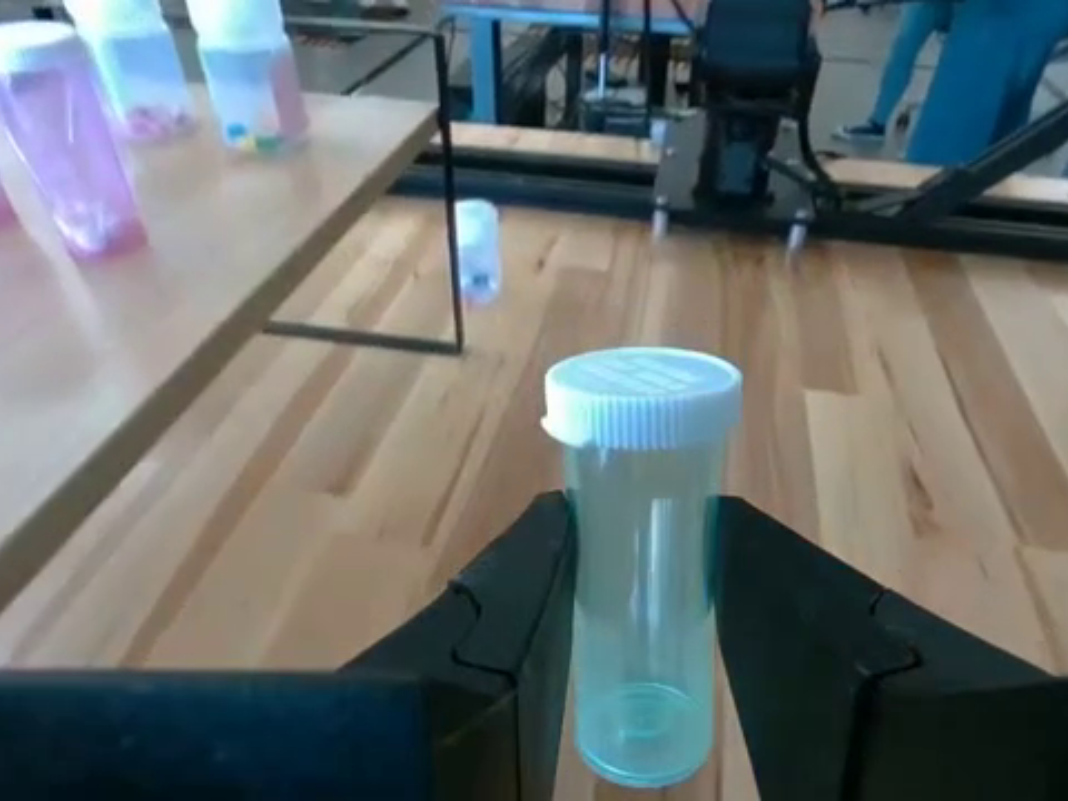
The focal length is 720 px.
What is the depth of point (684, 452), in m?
0.09
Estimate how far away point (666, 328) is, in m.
0.46
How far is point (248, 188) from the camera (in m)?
0.26
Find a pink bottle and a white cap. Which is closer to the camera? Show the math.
Pink bottle: pixel (27, 56), depth: about 18.7 cm
White cap: pixel (635, 399), depth: about 9.1 cm
Depths: 9.1 < 18.7
Answer: white cap
